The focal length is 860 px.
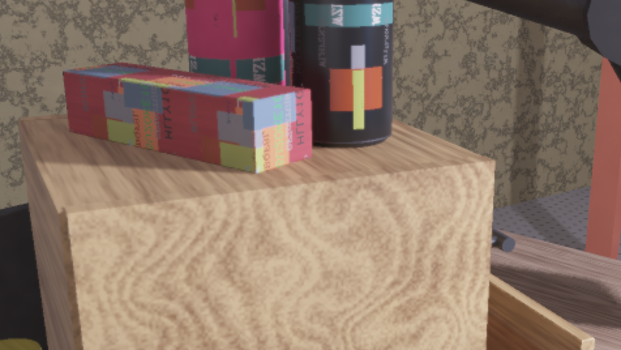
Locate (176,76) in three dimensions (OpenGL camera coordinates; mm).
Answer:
(-84, 62, -564)

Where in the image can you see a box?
(191, 115)

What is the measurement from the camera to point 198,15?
0.59 m

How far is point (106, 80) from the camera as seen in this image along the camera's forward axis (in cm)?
56.3

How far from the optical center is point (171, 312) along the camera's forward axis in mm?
460

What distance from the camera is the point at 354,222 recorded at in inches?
19.21

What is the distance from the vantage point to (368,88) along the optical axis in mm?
538

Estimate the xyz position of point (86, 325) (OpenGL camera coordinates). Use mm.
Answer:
(-112, -76, -445)

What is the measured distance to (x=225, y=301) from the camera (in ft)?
1.54

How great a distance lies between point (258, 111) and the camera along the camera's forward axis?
1.596 feet

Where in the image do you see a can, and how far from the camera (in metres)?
(234, 9), 0.580 metres

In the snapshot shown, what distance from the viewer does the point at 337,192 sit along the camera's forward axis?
479mm
